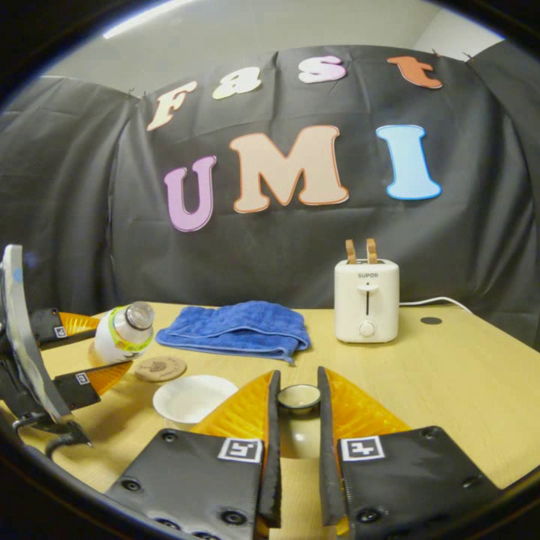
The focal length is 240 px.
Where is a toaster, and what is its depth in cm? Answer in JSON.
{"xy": [367, 301], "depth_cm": 42.3}
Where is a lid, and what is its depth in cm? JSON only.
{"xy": [299, 397], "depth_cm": 11.3}
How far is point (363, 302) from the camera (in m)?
0.426
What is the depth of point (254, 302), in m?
0.567
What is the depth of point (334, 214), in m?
0.714
